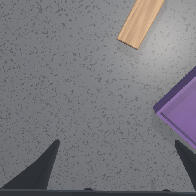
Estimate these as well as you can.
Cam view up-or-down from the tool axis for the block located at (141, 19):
Up.
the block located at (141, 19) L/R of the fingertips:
Right.
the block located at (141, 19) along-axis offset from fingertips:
12.6 cm.
